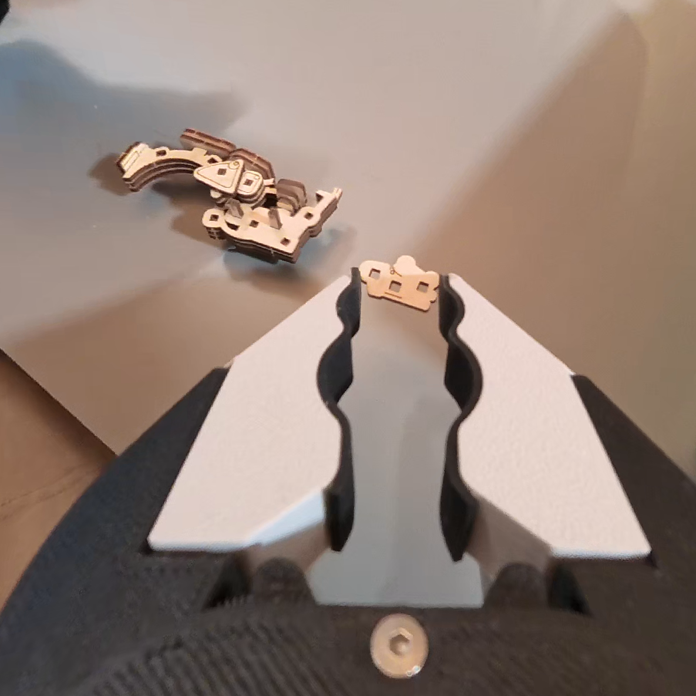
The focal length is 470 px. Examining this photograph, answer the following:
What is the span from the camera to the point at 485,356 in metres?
0.095

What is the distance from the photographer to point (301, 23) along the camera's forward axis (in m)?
0.261

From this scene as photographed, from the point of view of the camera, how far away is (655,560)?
5.9 cm

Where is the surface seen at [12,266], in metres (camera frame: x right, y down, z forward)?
(-0.136, -0.035, 0.213)

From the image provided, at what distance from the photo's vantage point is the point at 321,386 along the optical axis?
0.092 meters

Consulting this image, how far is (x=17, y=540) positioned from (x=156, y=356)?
4.56 inches

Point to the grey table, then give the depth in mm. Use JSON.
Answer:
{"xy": [418, 10], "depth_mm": 262}

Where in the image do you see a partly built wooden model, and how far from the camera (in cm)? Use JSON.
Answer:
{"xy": [229, 203], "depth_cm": 19.3}

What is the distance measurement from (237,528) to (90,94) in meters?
0.260

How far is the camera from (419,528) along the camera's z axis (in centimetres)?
16.6

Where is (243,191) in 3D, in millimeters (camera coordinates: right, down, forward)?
(-39, -63, 191)

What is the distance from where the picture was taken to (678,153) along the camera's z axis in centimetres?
21.6

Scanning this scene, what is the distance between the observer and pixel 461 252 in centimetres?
20.4

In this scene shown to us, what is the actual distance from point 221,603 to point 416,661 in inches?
1.01

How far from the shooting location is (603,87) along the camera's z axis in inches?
9.23
